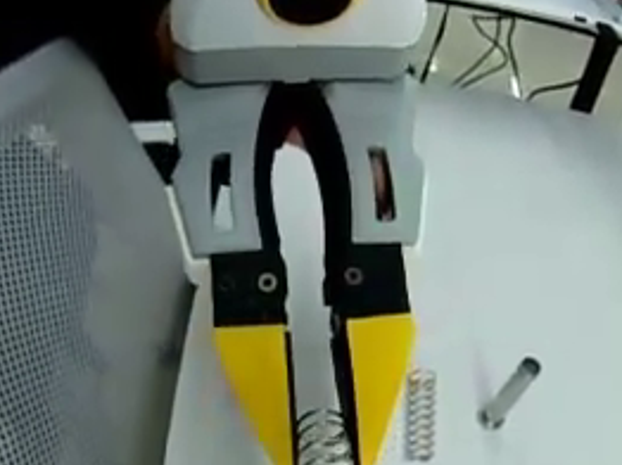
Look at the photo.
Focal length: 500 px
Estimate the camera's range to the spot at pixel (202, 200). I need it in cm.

The camera is separated from the spot at pixel (202, 200) by 14.8 cm.

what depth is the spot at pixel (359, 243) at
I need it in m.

The estimated depth of the spot at pixel (359, 243) from the camera is 0.152 m.

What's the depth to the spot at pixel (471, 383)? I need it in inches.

Seen from the camera, the spot at pixel (471, 383) lies at a depth of 11.1 in.

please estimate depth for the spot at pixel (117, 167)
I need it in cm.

The z-distance from the camera to the spot at pixel (117, 167) is 28.6 cm.

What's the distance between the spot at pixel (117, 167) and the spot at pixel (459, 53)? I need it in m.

Measured point to point, the spot at pixel (117, 167) and the spot at pixel (459, 53) are 2.594 m apart.

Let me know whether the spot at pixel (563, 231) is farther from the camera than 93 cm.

No.

